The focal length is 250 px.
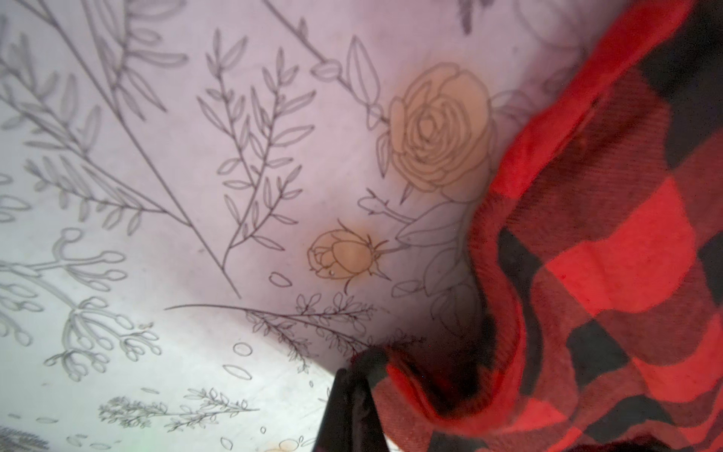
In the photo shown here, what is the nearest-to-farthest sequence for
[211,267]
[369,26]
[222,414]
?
1. [369,26]
2. [211,267]
3. [222,414]

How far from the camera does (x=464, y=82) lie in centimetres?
5.7

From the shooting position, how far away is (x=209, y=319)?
0.078m

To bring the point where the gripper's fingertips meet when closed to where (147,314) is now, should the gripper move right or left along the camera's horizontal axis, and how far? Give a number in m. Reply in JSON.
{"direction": "left", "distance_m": 0.060}

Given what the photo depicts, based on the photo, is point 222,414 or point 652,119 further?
point 222,414

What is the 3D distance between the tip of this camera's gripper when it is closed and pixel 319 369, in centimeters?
1.2

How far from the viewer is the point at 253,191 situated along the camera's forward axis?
6.2 cm

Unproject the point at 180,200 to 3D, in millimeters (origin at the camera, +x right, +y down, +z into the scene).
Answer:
(-41, -8, 61)

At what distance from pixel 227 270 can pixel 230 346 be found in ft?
0.095

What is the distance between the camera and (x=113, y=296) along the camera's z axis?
7.0 cm

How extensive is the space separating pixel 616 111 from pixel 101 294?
0.456ft

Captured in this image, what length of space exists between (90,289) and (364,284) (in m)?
0.076

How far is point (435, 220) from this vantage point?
0.072m

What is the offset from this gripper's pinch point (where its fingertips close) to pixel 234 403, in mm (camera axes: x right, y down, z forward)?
(-45, 9, 3)

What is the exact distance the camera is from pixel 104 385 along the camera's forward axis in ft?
0.279

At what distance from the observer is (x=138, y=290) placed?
71mm

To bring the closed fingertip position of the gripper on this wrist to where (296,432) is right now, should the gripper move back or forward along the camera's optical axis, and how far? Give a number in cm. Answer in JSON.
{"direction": "forward", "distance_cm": 1.8}

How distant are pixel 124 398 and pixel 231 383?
0.037 metres

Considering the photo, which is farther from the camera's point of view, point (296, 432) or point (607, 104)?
point (296, 432)

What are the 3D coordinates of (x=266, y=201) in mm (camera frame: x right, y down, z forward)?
(-22, -8, 64)

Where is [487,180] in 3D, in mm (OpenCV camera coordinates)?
(36, -14, 68)

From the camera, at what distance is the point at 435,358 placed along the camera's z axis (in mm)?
100

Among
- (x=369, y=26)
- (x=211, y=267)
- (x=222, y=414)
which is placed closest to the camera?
(x=369, y=26)

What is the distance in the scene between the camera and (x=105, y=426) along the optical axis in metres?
0.095

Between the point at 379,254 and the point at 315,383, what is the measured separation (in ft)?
0.190

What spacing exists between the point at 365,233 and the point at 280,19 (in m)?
0.048
